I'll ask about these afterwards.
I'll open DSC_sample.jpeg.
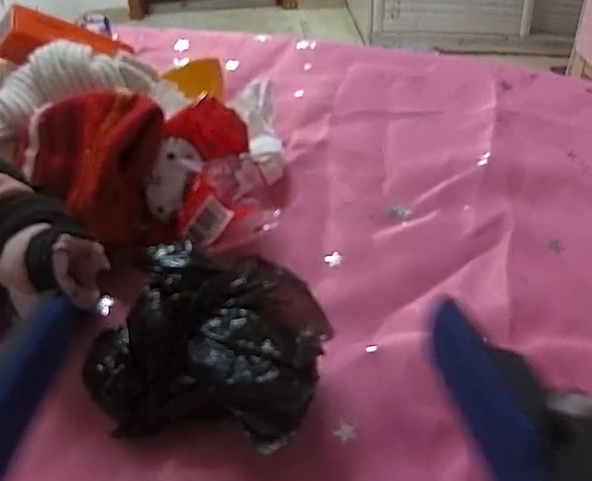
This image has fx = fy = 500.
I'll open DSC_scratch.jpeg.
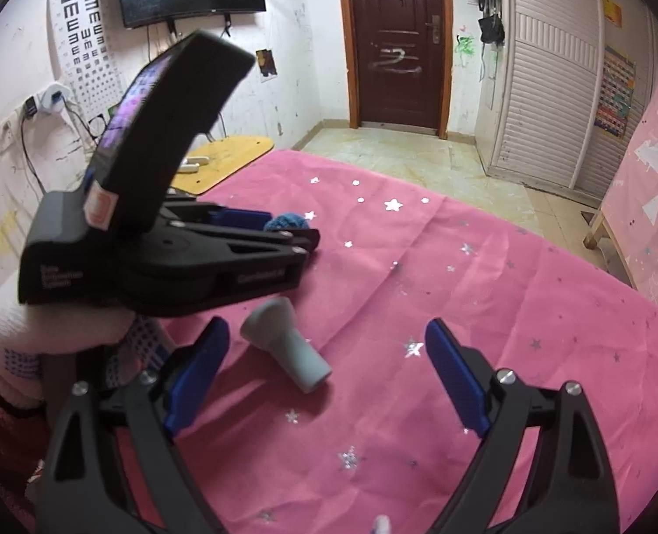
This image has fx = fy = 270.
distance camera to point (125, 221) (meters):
0.066
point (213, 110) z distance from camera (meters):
0.075
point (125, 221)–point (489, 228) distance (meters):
0.245
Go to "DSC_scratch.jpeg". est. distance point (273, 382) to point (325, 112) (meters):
2.580
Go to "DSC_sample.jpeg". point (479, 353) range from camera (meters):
0.095
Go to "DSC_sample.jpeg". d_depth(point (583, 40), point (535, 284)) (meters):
1.197
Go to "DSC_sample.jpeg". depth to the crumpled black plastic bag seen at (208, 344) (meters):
0.124
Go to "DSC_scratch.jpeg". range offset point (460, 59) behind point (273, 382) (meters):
1.321
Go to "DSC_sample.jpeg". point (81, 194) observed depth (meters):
0.173
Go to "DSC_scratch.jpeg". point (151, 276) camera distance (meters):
0.063
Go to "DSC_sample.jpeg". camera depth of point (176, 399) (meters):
0.127
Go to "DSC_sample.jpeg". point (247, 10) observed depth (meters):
2.356
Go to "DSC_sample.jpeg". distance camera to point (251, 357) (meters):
0.121
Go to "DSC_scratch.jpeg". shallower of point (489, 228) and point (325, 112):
point (489, 228)
